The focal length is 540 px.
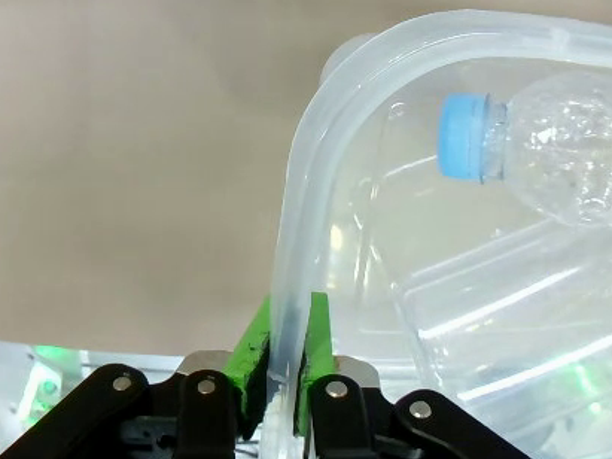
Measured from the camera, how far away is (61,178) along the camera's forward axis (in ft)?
1.13

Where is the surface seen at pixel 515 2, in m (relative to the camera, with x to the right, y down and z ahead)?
(0.146, -0.151, 0.328)

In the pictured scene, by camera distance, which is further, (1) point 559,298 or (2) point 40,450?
(1) point 559,298

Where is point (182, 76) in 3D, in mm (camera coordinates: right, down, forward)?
(-77, -96, 325)

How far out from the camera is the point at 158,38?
0.31 meters

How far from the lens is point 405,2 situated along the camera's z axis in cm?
32.1

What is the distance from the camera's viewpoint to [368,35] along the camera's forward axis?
1.070ft

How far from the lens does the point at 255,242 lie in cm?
38.3

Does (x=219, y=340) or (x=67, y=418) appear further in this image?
(x=219, y=340)

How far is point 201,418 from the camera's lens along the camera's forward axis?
0.10 meters

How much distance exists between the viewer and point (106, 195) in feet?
1.16

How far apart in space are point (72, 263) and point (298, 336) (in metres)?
0.29

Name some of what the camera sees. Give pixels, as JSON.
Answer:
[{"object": "blue cap", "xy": [468, 136]}]

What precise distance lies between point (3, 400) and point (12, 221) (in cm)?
25.6

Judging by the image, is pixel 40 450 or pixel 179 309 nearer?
pixel 40 450

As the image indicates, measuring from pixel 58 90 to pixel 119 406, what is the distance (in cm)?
27.9

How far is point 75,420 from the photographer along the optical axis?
96 millimetres

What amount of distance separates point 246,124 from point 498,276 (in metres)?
0.19
